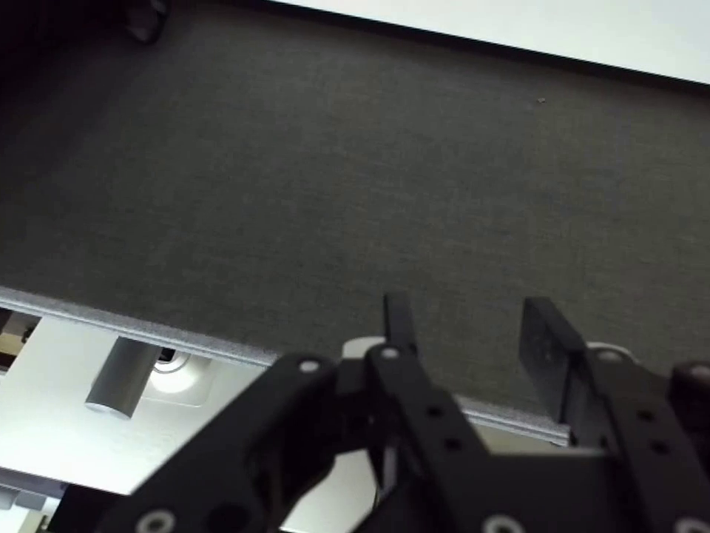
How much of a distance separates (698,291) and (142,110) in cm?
57.3

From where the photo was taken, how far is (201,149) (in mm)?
556

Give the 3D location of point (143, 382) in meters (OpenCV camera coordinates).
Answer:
(-0.245, 0.134, 0.635)

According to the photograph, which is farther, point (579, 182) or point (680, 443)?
point (579, 182)

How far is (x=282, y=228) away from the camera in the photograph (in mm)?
510

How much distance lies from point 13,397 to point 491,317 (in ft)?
2.17

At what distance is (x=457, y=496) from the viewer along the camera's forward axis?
7.4 centimetres

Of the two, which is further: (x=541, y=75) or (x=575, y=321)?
(x=541, y=75)

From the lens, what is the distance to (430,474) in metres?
0.08

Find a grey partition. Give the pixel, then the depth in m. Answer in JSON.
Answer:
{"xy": [338, 186], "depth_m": 0.532}

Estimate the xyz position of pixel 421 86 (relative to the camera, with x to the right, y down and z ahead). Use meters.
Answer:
(0.074, -0.198, 0.595)

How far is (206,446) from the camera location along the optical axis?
0.308 feet

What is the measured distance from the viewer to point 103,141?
1.842ft

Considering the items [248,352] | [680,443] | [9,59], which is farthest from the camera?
[9,59]

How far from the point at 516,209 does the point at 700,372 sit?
41.7 cm

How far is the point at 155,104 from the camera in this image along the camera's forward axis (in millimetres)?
585

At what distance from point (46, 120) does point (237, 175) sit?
0.22 meters

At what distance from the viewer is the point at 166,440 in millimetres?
724
